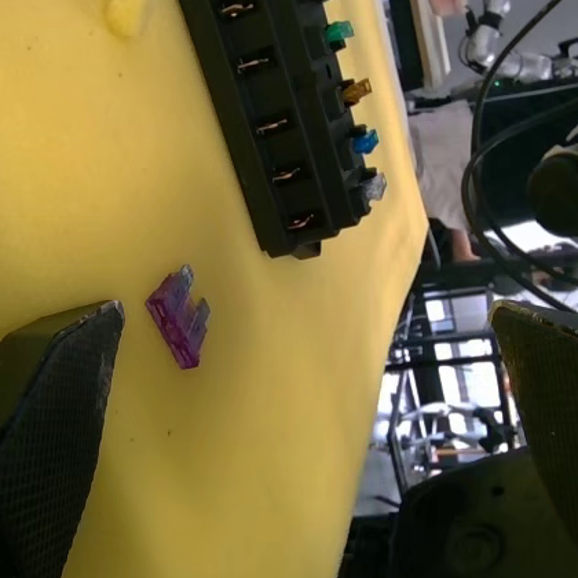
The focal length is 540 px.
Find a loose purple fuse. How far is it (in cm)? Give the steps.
Position in the image: (180, 318)
Edges: (164, 279), (201, 347)
Size in pixels = sqrt((201 - 164)**2 + (347 - 279)**2) = 77 px
Actual size ~ 1.7 cm
Depth = focal length * actual size / size in pixels = 540 * 1.7 / 77 = 11.9 cm
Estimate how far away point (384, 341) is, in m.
0.310
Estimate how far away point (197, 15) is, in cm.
15.4
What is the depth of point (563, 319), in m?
0.083
